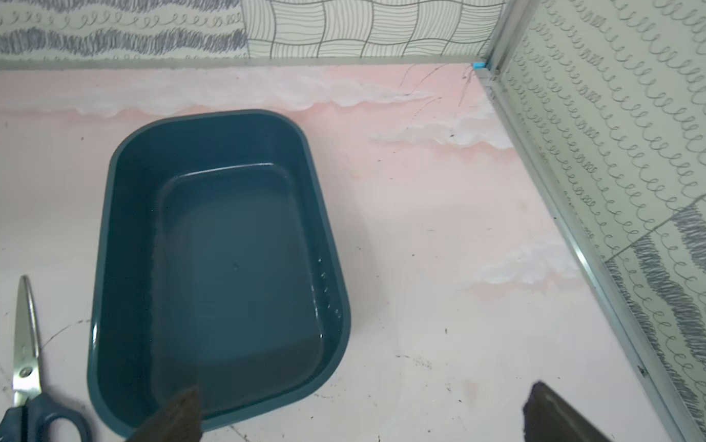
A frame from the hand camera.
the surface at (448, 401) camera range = 0.289 m
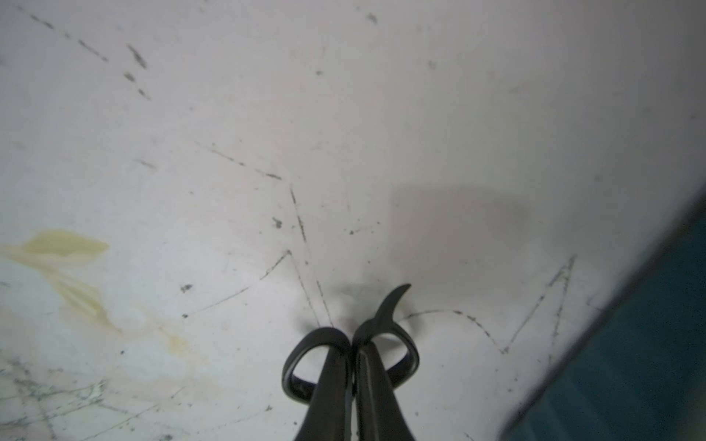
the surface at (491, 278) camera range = 0.097 m
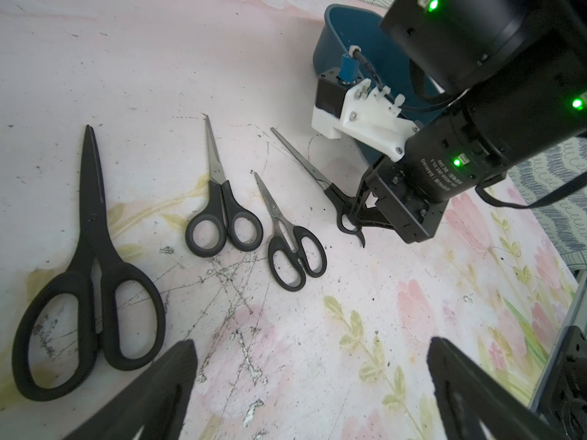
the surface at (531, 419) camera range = 0.057 m
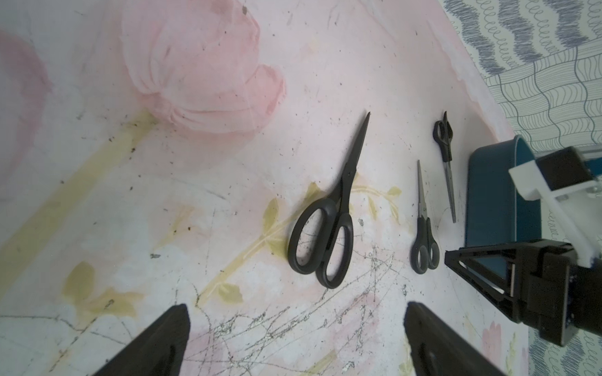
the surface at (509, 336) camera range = 0.491 m
